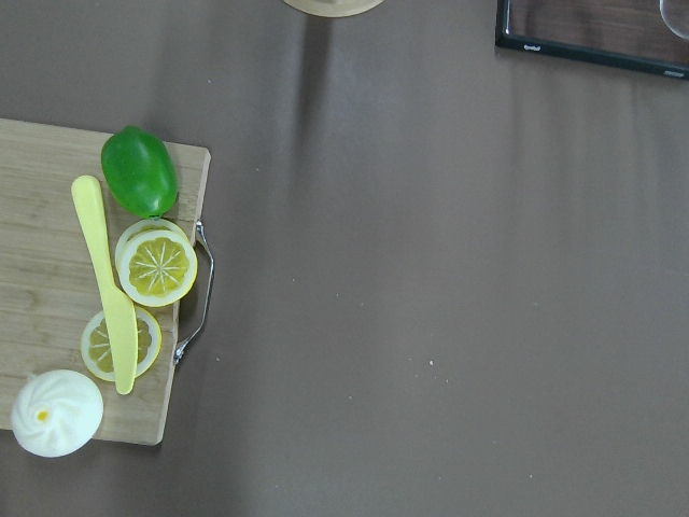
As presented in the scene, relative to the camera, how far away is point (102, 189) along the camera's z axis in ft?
1.319

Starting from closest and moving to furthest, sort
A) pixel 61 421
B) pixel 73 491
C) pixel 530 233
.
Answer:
pixel 61 421
pixel 73 491
pixel 530 233

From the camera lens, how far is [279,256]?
422 mm

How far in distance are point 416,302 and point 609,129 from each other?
25.4 cm

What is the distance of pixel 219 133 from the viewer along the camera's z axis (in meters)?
0.437

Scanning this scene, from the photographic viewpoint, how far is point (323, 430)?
401 mm

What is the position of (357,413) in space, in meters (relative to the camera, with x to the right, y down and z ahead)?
(0.010, 0.127, 0.406)

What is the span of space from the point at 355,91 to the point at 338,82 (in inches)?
0.69

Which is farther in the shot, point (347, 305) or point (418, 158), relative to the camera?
point (418, 158)

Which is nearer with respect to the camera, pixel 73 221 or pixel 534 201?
pixel 73 221

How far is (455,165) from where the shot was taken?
17.81 inches

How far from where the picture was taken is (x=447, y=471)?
1.328 ft

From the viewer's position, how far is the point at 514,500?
0.406m

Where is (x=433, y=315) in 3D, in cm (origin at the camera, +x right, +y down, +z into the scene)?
(7.5, 5.0, 42.6)

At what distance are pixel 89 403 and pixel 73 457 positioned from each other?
59 mm

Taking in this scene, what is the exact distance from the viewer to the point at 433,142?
1.490 ft

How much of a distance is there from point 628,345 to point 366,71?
1.115ft

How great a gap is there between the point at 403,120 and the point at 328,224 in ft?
0.395

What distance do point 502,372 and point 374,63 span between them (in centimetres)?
30.0

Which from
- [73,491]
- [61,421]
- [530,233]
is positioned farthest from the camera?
[530,233]

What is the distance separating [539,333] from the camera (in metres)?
0.433

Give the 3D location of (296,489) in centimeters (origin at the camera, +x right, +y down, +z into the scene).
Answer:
(-3.9, 18.3, 39.1)

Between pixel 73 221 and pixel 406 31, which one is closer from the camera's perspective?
pixel 73 221
